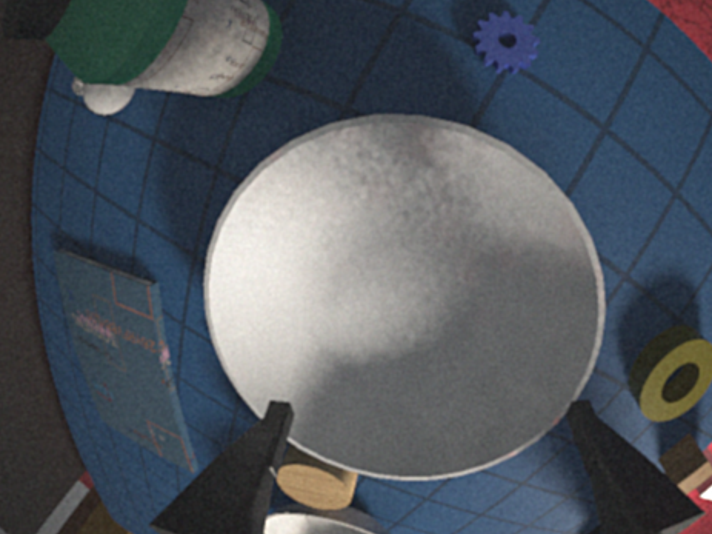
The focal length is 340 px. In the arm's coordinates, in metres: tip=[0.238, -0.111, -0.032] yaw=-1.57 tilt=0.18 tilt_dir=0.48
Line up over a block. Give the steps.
Block: at (686, 463)
Where the gripper would land: (437, 329)
Error right in the image ≈ 0.214 m
Error up in the image ≈ -0.111 m
Image right, in the arm's axes = (cos(yaw), sin(yaw)) = (cos(-1.57), sin(-1.57)) = (0.001, -1.000)
Image up, in the arm's axes = (-sin(yaw), cos(yaw)) = (1.000, 0.001)
Move = error right * image right + error up * image up = 0.214 * (0.001, -1.000) + (-0.111) * (1.000, 0.001) = (-0.111, -0.214) m
Target = tip + move = (0.238, -0.111) + (-0.111, -0.214) = (0.127, -0.325) m
Length of the move = sqrt((-0.111)^2 + (-0.214)^2) = 0.241 m
Already lined up (within 0.02 m)? 0.241 >= 0.02, so no
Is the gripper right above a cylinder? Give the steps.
Cylinder: at (316, 480)
Where the gripper would land: (437, 329)
Error right in the image ≈ -0.073 m
Error up in the image ≈ -0.105 m
Image right, in the arm's axes = (cos(yaw), sin(yaw)) = (cos(-1.57), sin(-1.57)) = (0.001, -1.000)
Image up, in the arm's axes = (-sin(yaw), cos(yaw)) = (1.000, 0.001)
Move = error right * image right + error up * image up = -0.073 * (0.001, -1.000) + (-0.105) * (1.000, 0.001) = (-0.105, 0.073) m
Target = tip + move = (0.238, -0.111) + (-0.105, 0.073) = (0.133, -0.038) m
Length of the move = sqrt((-0.105)^2 + 0.073^2) = 0.128 m
Lined up (within 0.02 m)? 0.128 >= 0.02, so no
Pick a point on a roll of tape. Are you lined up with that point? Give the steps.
Roll of tape: at (662, 363)
Where the gripper would land: (437, 329)
Error right in the image ≈ 0.135 m
Error up in the image ≈ -0.011 m
Image right, in the arm's axes = (cos(yaw), sin(yaw)) = (cos(-1.57), sin(-1.57)) = (0.001, -1.000)
Image up, in the arm's axes = (-sin(yaw), cos(yaw)) = (1.000, 0.001)
Move = error right * image right + error up * image up = 0.135 * (0.001, -1.000) + (-0.011) * (1.000, 0.001) = (-0.011, -0.135) m
Target = tip + move = (0.238, -0.111) + (-0.011, -0.135) = (0.227, -0.246) m
Length of the move = sqrt((-0.011)^2 + (-0.135)^2) = 0.135 m
Lined up (within 0.02 m)? 0.135 >= 0.02, so no
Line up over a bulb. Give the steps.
Bulb: at (103, 96)
Where the gripper would land: (437, 329)
Error right in the image ≈ -0.186 m
Error up in the image ≈ 0.142 m
Image right, in the arm's axes = (cos(yaw), sin(yaw)) = (cos(-1.57), sin(-1.57)) = (0.001, -1.000)
Image up, in the arm's axes = (-sin(yaw), cos(yaw)) = (1.000, 0.001)
Move = error right * image right + error up * image up = -0.186 * (0.001, -1.000) + 0.142 * (1.000, 0.001) = (0.142, 0.186) m
Target = tip + move = (0.238, -0.111) + (0.142, 0.186) = (0.380, 0.075) m
Length of the move = sqrt(0.142^2 + 0.186^2) = 0.234 m
Already lined up (within 0.02 m)? 0.234 >= 0.02, so no
